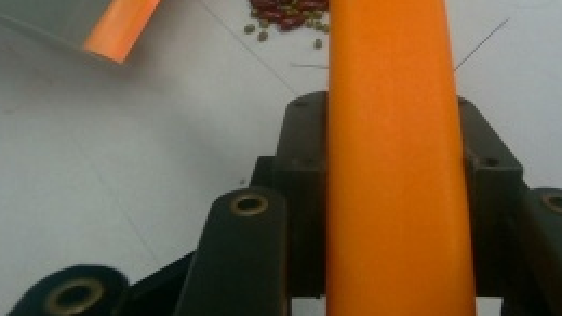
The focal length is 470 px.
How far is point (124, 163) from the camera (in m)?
0.204
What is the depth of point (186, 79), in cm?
23.2
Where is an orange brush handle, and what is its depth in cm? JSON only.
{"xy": [400, 282], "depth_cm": 6.8}
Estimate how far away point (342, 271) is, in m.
0.071
